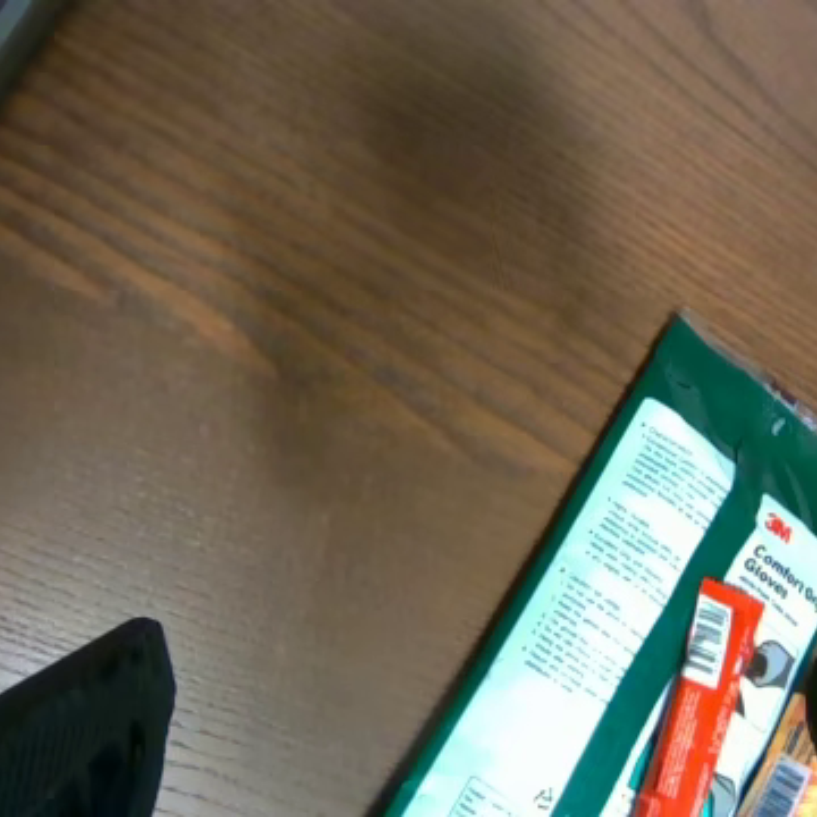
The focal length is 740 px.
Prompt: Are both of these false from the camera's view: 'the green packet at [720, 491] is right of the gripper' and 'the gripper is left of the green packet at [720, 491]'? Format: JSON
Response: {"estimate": "no"}

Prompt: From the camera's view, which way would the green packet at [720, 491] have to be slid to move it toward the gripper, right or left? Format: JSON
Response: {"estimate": "left"}

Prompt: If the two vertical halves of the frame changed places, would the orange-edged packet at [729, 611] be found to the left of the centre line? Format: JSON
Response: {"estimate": "yes"}

